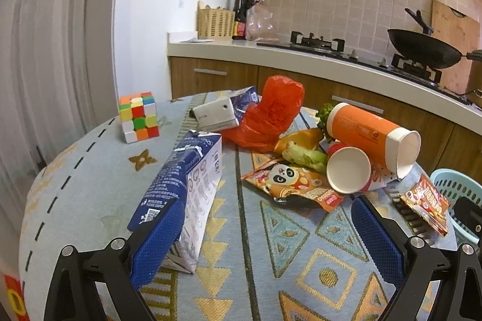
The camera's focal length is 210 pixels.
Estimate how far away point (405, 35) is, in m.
0.504
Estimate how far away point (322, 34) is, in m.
0.958
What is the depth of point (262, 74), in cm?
58.4
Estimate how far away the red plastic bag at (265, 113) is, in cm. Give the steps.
Real size ≈ 10.8 cm
Opposite edges: (243, 147), (289, 78)
Apparent size = √((289 - 243)² + (147 - 78)²) = 83 px
Distance = focal length · real size / apparent size = 210 · 10.8 / 83 = 27.3 cm
